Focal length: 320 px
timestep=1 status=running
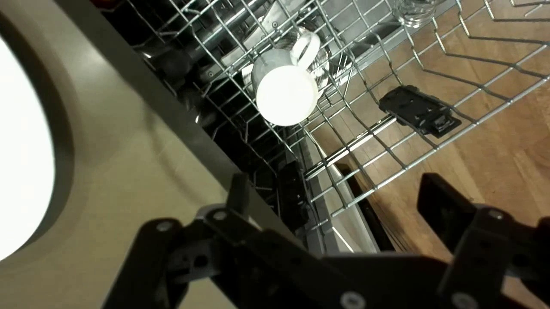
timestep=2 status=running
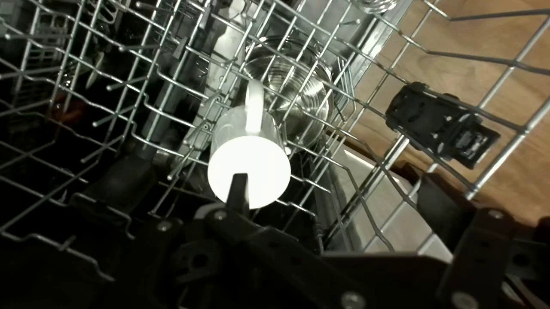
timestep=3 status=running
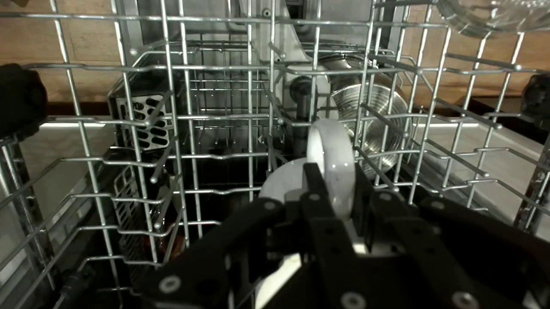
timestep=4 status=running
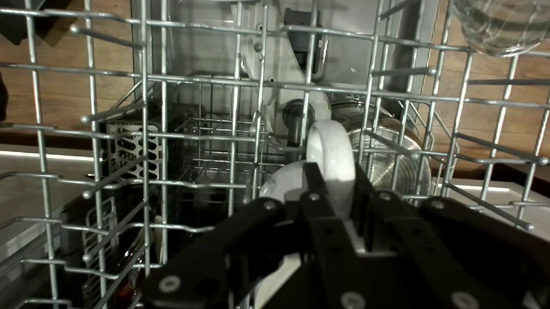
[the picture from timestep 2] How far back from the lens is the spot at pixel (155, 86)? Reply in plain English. I'd estimate 39.5 cm.
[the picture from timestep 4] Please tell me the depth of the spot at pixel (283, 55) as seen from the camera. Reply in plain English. The camera is 27.8 cm from the spot at pixel (283, 55).
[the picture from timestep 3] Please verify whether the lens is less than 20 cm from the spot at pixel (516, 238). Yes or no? Yes.
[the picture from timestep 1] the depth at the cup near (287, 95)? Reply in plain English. Roughly 40.4 cm.
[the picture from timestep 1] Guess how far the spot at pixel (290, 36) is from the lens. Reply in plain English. I'd estimate 47.9 cm.
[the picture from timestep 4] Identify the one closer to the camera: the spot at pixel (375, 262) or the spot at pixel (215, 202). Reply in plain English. Pretty sure it's the spot at pixel (375, 262).
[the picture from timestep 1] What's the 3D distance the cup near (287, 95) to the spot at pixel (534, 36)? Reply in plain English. Looks like 107.3 cm.
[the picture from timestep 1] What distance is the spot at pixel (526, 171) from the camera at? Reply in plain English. I'd estimate 127.7 cm.
